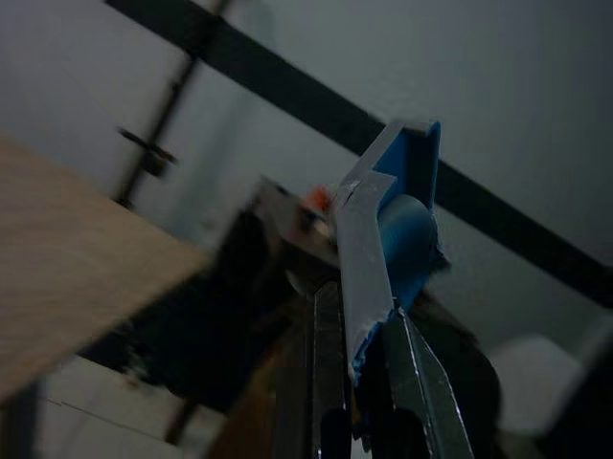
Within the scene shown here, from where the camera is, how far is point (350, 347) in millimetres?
77

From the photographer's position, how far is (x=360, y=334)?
0.260 ft

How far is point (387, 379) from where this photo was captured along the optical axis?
0.233ft

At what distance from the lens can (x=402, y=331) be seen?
77 millimetres

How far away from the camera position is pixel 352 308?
85 millimetres

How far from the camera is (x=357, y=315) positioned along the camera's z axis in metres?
0.08

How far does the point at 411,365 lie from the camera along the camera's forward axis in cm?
7.2
